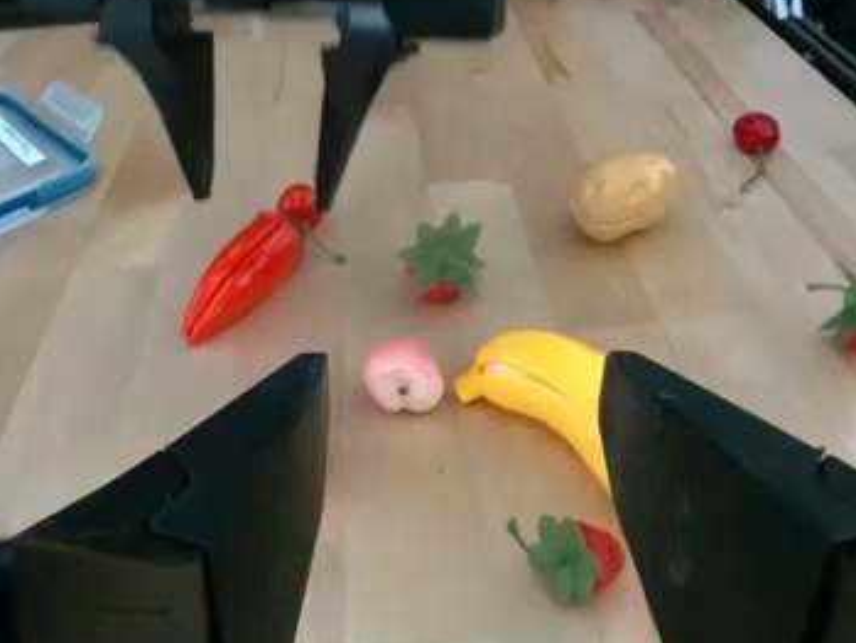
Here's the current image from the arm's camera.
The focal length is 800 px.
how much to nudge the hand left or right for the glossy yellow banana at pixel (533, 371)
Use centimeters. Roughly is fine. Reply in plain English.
The lateral shift required before the jaws line up with the glossy yellow banana at pixel (533, 371) is 4 centimeters right.
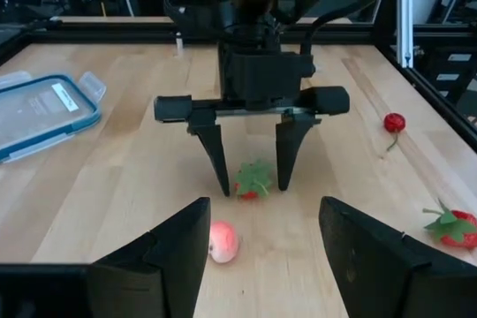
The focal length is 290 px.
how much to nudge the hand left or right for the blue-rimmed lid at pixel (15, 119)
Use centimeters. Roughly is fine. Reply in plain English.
The lateral shift required before the jaws line up with the blue-rimmed lid at pixel (15, 119) is 30 centimeters left.
